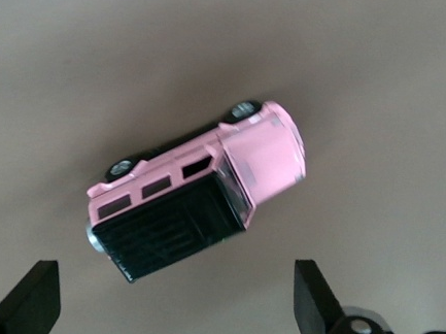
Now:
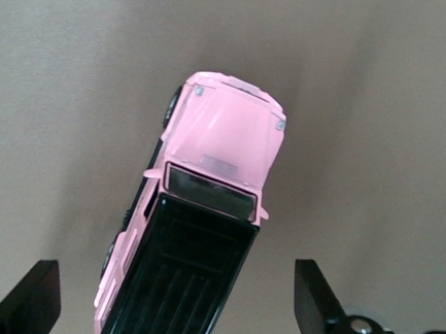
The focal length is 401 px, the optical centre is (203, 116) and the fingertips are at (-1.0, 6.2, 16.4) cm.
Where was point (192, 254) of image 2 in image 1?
[198, 218]
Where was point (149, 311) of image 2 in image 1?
[145, 231]
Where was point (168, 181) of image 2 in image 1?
[219, 165]
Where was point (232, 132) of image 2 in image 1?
[269, 158]
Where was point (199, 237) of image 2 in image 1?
[211, 212]
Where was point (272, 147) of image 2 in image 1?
[282, 185]
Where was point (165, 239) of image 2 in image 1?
[192, 198]
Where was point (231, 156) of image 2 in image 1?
[258, 173]
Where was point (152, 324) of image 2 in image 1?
[140, 239]
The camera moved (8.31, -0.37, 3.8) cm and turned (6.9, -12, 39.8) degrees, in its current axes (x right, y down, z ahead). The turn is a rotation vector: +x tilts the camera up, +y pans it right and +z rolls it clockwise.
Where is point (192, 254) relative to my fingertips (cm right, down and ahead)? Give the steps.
Match in image 1: (198, 218)
Lens distortion: small
Corrected for the turn = (198, 218) rotated by (-6.9, 12, -39.8) degrees = (367, 221)
Parallax in x = 367 - 192 = 175 px
Pixels from centre = 367 - 203 = 164 px
Depth = (focal length * move right - pixels from centre * move ahead) / parallax = (401 * 8.31 - 164 * 3.8) / 175 = (3332.31 - 623.2) / 175 = 2709.11 / 175 = 15.5 cm
Right of the camera = (x - centre x) * depth / focal length = (192 - 203) * 15.5 / 401 = -0.4 cm
Down from the camera = (y - centre y) * depth / focal length = (254 - 116) * 15.5 / 401 = 5.3 cm
From the fingertips = (right, down, depth) - fingertips = (-0.4, 5.3, 15.5) - (-1.0, 6.2, 16.4) = (0.6, -0.9, -0.9) cm
Would the fingertips close on that exact spot? yes
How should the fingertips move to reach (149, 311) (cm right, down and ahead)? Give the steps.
Match in image 1: (145, 231)
Lens distortion: small
Corrected for the turn = (145, 231) rotated by (-6.9, 12, -39.8) degrees = (331, 266)
Parallax in x = 331 - 149 = 182 px
Pixels from centre = 331 - 203 = 128 px
Depth = (focal length * move right - pixels from centre * move ahead) / parallax = (401 * 8.31 - 128 * 3.8) / 182 = (3332.31 - 486.4) / 182 = 2845.91 / 182 = 15.6 cm
Right of the camera = (x - centre x) * depth / focal length = (149 - 203) * 15.6 / 401 = -2.1 cm
Down from the camera = (y - centre y) * depth / focal length = (311 - 116) * 15.6 / 401 = 7.6 cm
From the fingertips = (right, down, depth) - fingertips = (-2.1, 7.6, 15.6) - (-1.0, 6.2, 16.4) = (-1.1, 1.4, -0.8) cm
Would the fingertips close on that exact spot? maybe
